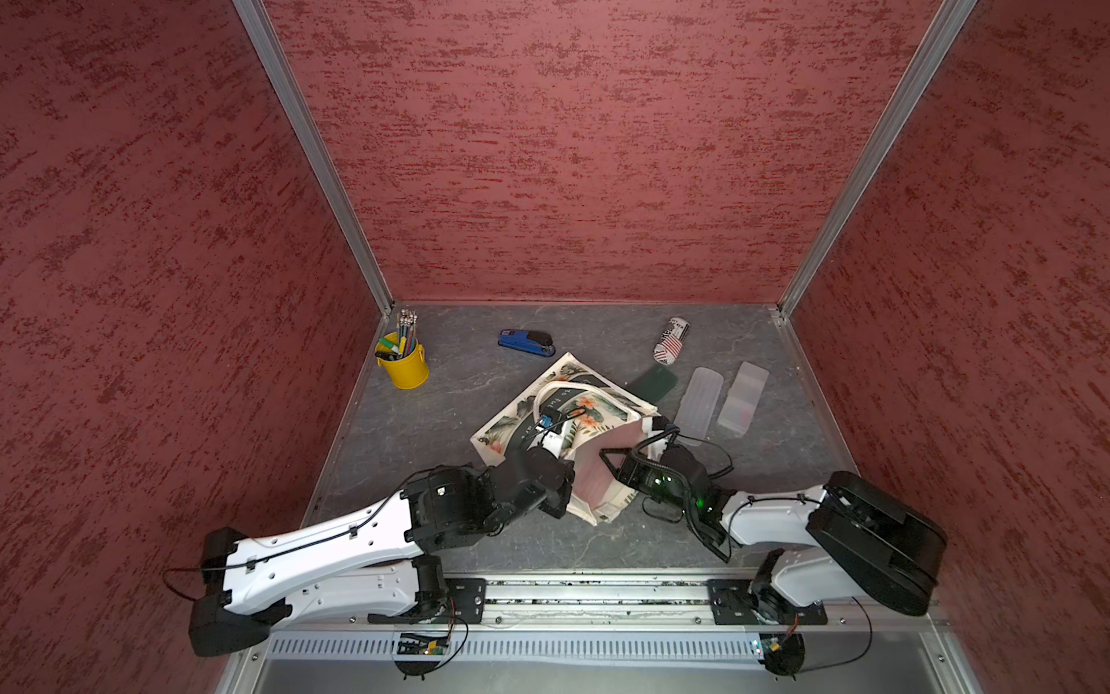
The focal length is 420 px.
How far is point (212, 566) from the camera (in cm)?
41.7
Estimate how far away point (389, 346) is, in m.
0.998
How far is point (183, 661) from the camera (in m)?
0.617
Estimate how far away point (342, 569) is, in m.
0.445
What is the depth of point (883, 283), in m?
0.897
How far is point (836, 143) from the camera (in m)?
0.901
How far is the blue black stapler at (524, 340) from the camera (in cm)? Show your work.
Edges: (497, 337), (550, 343)
Real size ≈ 14.5 cm
Size in pixels = sqrt((550 - 497)^2 + (343 - 337)^2) = 53 px
Distance = focal length * real size / size in pixels = 420 * 14.5 / 53 = 114.9 cm
